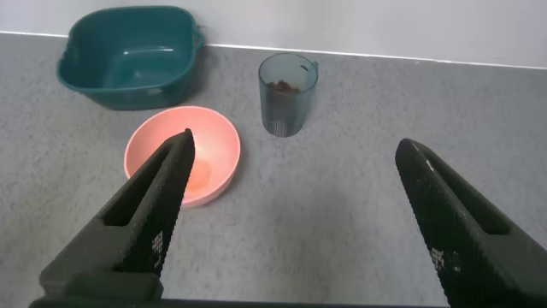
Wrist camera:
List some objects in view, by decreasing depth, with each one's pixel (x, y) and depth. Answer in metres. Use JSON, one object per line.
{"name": "teal plastic container", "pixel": [132, 57], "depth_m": 0.538}
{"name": "transparent gray cup", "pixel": [288, 81], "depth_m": 0.445}
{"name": "pink bowl", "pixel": [217, 141], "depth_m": 0.414}

